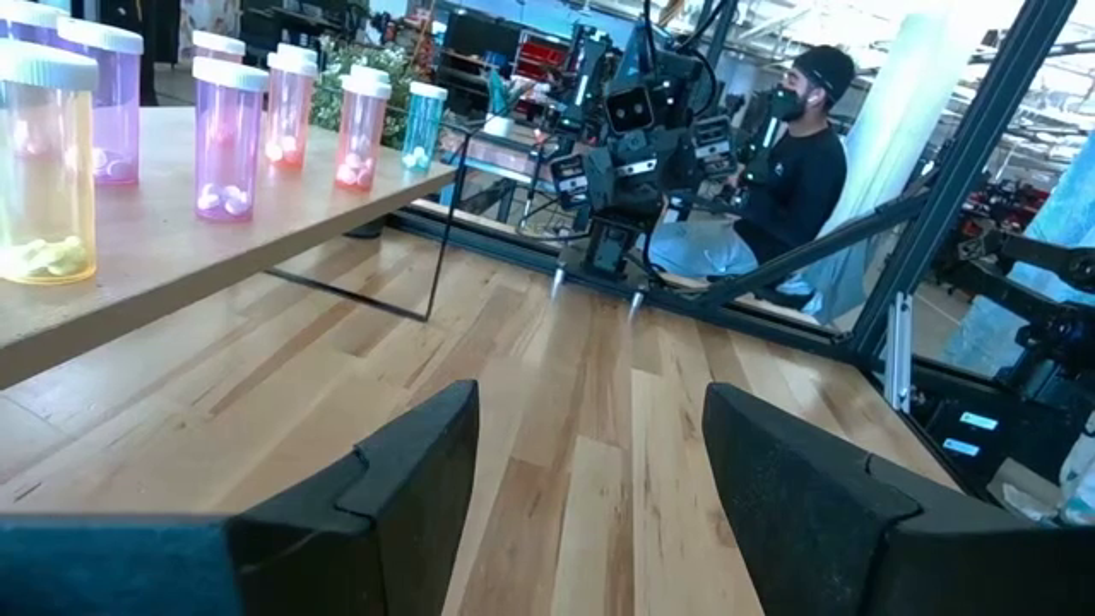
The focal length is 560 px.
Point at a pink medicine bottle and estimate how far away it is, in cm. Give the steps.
Pixel: (366, 93)
Endpoints: (342, 130), (382, 134)
Size in pixels = sqrt((382 - 342)**2 + (134 - 130)**2) = 40 px
Physical size ~ 2.3 cm
Depth = focal length * physical size / size in pixels = 560 * 2.3 / 40 = 32.2 cm
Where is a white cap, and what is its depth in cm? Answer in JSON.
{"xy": [226, 74], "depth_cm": 21.0}
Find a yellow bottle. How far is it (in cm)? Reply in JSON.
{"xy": [47, 76], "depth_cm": 13.6}
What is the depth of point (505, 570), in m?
0.293
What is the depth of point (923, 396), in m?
0.728
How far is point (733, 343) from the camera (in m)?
0.689
